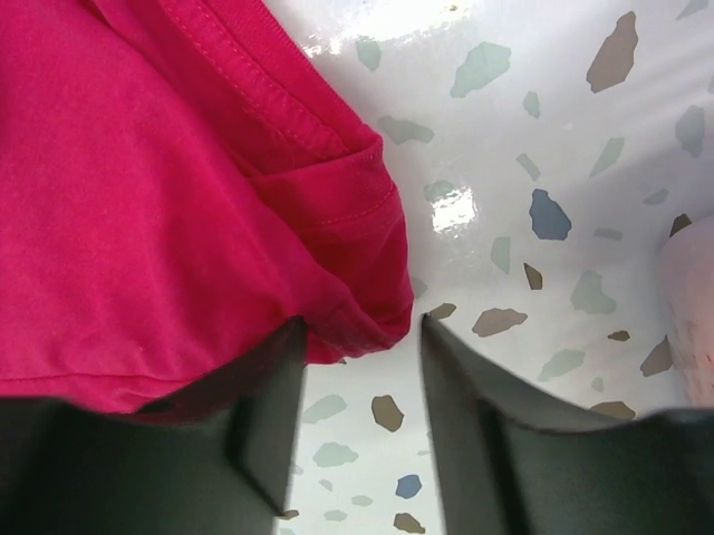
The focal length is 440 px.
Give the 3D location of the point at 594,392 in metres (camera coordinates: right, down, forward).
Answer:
(0.098, 0.051, 0.187)

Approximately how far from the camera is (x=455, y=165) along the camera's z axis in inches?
5.81

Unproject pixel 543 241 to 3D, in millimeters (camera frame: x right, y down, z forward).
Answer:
(65, -12, 159)

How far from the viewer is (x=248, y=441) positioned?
0.08 meters

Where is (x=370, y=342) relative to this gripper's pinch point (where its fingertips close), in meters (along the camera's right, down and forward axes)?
(0.003, 0.006, 0.003)

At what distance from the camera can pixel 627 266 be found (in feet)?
0.54

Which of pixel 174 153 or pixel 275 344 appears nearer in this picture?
pixel 275 344

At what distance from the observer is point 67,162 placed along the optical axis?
0.14 metres

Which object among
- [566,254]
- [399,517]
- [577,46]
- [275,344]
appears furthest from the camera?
[399,517]

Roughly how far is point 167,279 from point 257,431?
0.08m

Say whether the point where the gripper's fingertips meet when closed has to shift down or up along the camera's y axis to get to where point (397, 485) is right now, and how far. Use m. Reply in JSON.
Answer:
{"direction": "down", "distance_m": 0.082}

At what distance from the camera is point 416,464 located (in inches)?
7.91

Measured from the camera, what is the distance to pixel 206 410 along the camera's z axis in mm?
71

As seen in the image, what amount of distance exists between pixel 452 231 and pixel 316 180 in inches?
2.06

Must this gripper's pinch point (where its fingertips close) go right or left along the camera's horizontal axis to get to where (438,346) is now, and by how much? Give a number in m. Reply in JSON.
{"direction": "right", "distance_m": 0.020}

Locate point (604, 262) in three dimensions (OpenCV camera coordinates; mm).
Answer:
(89, -4, 163)

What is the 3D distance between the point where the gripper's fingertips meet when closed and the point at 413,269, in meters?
0.03

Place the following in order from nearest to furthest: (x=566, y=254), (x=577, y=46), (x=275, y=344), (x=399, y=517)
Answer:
(x=275, y=344)
(x=577, y=46)
(x=566, y=254)
(x=399, y=517)

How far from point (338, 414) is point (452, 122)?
125mm

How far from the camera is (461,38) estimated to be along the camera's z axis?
0.13 m

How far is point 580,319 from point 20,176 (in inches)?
8.04

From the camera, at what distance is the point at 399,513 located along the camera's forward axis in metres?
0.21

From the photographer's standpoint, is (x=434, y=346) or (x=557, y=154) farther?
(x=557, y=154)

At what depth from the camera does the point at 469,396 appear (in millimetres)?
82

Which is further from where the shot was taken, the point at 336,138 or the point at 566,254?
the point at 566,254

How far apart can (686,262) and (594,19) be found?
81 mm

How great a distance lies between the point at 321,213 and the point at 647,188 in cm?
11.4
